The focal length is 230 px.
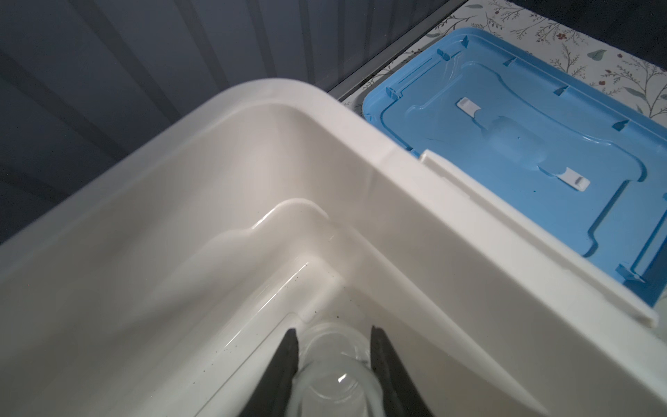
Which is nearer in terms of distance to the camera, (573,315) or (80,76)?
(573,315)

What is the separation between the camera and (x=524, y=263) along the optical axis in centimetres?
6.6

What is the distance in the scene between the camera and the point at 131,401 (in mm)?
153

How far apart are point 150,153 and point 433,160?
0.112m

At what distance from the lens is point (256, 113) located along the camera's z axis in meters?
0.097

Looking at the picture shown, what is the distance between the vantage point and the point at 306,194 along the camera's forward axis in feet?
0.477

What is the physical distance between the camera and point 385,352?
78mm

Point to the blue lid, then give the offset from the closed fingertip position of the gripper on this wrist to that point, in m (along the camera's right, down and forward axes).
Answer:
(523,137), offset (0.230, -0.131, 0.191)

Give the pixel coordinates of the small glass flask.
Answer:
[335,383]

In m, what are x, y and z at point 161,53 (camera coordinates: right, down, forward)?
(-0.140, -0.117, 0.189)

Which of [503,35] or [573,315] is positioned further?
[503,35]

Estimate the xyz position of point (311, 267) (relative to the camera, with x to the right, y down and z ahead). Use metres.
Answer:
(-0.022, 0.054, 0.231)

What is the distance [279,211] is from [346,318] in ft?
0.390

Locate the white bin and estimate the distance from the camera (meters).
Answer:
[324,119], 0.089 meters

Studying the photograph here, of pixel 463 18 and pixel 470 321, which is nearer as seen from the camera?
pixel 470 321

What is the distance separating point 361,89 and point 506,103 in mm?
191

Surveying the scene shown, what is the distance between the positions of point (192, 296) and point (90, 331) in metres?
0.043

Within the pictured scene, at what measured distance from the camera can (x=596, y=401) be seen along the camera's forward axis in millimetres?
70

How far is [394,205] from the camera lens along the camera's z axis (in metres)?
0.086

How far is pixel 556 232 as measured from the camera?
0.239 meters
